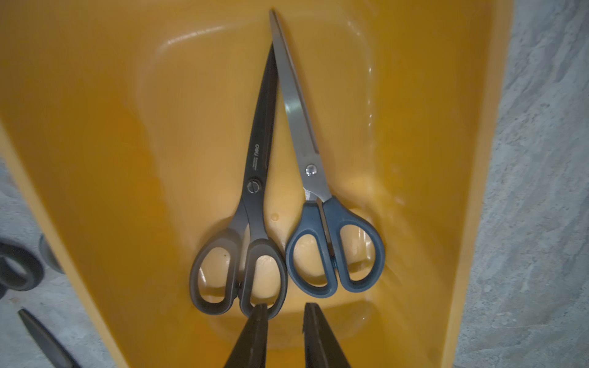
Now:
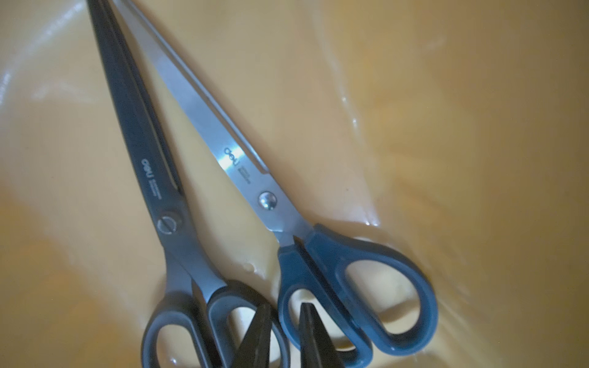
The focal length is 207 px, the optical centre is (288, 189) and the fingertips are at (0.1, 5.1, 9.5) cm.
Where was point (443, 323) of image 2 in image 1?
[383, 279]
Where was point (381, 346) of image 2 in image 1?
[344, 284]
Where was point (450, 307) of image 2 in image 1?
[390, 267]
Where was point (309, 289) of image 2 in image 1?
[314, 235]
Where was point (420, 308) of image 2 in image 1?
[373, 265]
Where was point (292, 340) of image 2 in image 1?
[290, 272]
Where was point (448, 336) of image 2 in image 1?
[385, 288]
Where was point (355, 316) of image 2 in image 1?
[337, 259]
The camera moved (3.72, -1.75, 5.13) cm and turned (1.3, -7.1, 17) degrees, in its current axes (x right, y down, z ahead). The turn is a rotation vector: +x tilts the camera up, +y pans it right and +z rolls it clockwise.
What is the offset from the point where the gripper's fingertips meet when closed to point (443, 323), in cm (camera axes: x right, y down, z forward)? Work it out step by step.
Same point in image 1: (383, 279)
Lens distortion: small
With the camera's turn undone = (383, 279) rotated by (-1.3, 7.1, -17) degrees = (442, 253)
Disparity in y = 253 - 323 = -70 px
Pixels from centre = 253 - 189 = 64 px
Depth = (focal length * move down - pixels from centre * move ahead) / disparity = (207 * (-1.75) - 64 * 5.13) / (-70) = (-362.25 - 328.32) / (-70) = -690.57 / (-70) = 9.9 cm
Right of the camera: about 7.4 cm
Down from the camera: about 6.0 cm
Offset = (right, down, depth) - fingertips = (7.4, 6.0, 9.9) - (0.1, 5.1, 9.5) = (7.3, 0.9, 0.4) cm
Between the fingers? no
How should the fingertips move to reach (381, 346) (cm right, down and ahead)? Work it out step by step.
Same point in image 1: (344, 284)
Lens distortion: small
With the camera's turn undone = (344, 284) rotated by (-1.3, 7.1, -17) degrees = (401, 269)
Disparity in y = 269 - 346 = -77 px
Pixels from centre = 269 - 189 = 80 px
Depth = (focal length * move down - pixels from centre * move ahead) / disparity = (207 * (-1.75) - 80 * 5.13) / (-77) = (-362.25 - 410.4) / (-77) = -772.65 / (-77) = 10.0 cm
Right of the camera: about 4.5 cm
Down from the camera: about 7.1 cm
Offset = (right, down, depth) - fingertips = (4.5, 7.1, 10.0) - (0.1, 5.1, 9.5) = (4.4, 2.0, 0.5) cm
Between the fingers? no
